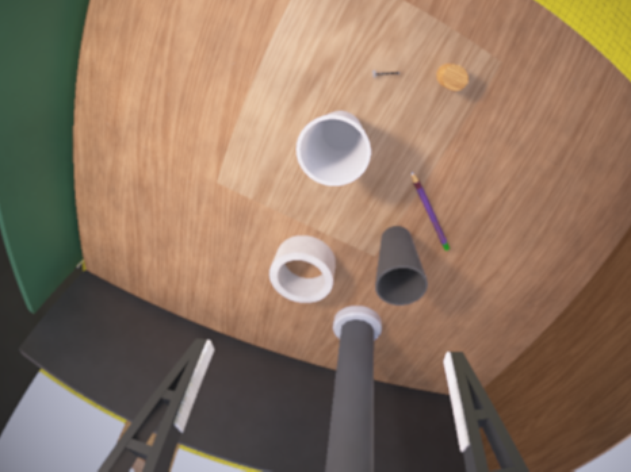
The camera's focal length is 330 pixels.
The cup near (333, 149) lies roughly 0.36 m from the fingertips.
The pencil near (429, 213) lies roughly 0.39 m from the fingertips.
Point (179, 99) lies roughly 0.45 m from the fingertips.
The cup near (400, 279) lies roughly 0.37 m from the fingertips.
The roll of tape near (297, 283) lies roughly 0.45 m from the fingertips.
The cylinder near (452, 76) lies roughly 0.35 m from the fingertips.
